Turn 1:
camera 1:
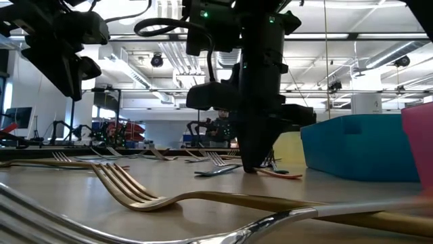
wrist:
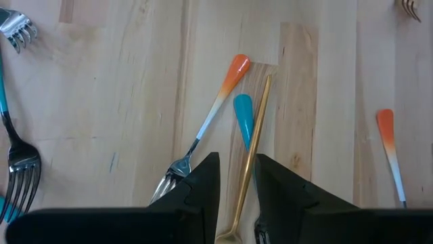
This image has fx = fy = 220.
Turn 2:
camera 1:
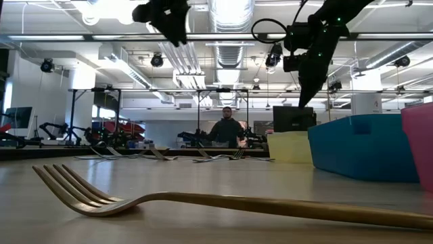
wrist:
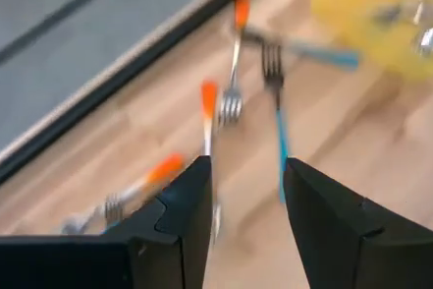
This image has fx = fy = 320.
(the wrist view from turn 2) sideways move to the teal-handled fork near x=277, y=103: 6.0 cm to the right.
